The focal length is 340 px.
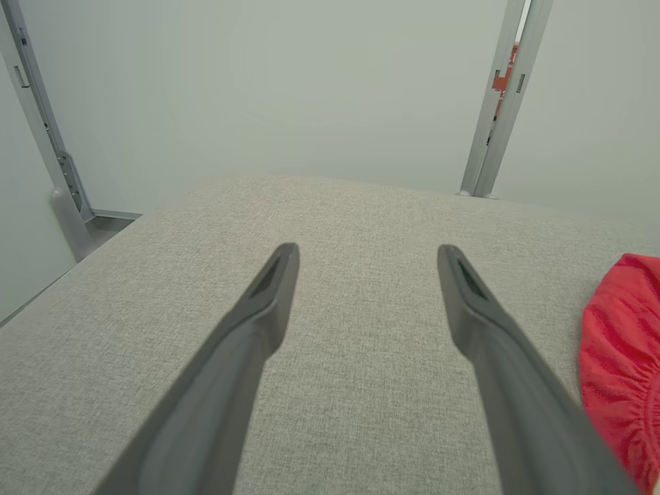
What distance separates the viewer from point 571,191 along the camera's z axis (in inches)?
27.88

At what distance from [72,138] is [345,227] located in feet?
2.756

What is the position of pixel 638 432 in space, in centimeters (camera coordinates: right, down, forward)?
(16.0, 9.7, 15.8)

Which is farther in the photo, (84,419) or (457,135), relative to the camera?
(457,135)

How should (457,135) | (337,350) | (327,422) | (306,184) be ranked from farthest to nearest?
1. (457,135)
2. (306,184)
3. (337,350)
4. (327,422)

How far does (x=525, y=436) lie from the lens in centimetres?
5.5

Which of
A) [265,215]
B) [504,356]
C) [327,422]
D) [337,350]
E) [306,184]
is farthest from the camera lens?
[306,184]

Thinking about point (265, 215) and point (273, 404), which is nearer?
point (273, 404)

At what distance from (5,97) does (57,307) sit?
0.504 m

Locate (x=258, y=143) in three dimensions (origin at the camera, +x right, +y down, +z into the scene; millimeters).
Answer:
(-160, -239, 774)

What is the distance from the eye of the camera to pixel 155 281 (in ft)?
0.950

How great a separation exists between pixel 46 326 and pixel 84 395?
8.5 cm

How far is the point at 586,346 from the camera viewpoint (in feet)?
0.703

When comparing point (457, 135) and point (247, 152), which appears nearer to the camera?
point (457, 135)

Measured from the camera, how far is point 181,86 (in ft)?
2.397

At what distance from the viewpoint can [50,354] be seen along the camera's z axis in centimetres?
23.2

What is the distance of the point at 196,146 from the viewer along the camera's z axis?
0.800 meters

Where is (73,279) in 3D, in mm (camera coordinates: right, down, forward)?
(-224, 28, 307)

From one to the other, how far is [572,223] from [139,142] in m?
0.890

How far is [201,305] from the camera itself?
0.264 meters

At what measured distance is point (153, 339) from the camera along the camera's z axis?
240 millimetres

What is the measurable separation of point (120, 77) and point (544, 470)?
0.934m

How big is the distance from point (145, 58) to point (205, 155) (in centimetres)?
22.7
